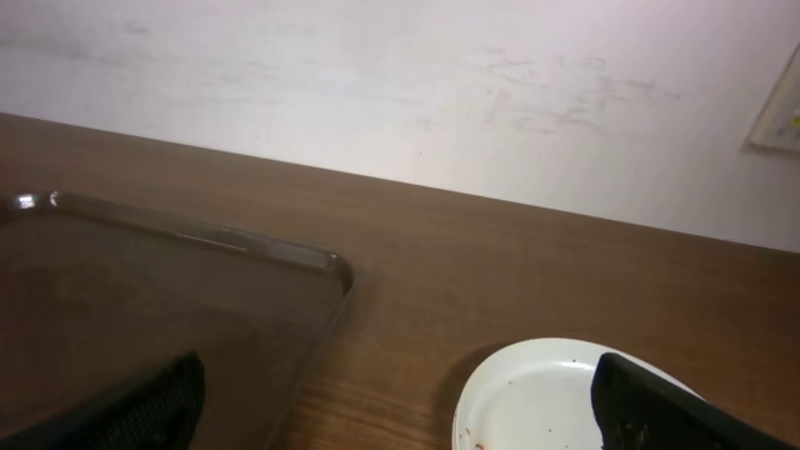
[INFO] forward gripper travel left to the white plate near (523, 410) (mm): 128
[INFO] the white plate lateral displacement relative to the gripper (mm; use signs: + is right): 87
